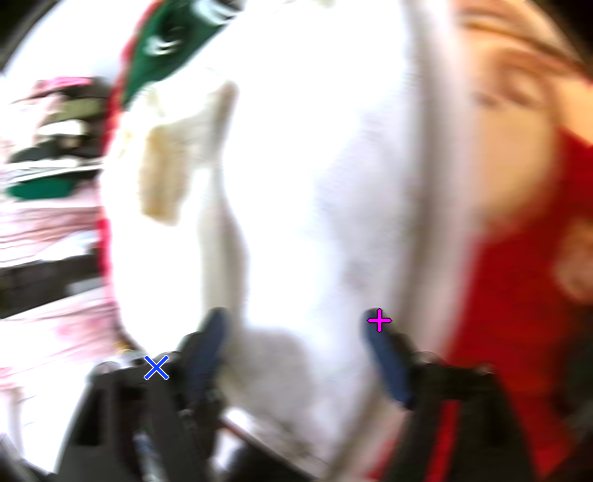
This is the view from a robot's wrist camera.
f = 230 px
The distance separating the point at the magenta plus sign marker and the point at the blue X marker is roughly 9 centimetres.
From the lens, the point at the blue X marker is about 6 centimetres away.
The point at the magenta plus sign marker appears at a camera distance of 9 centimetres.
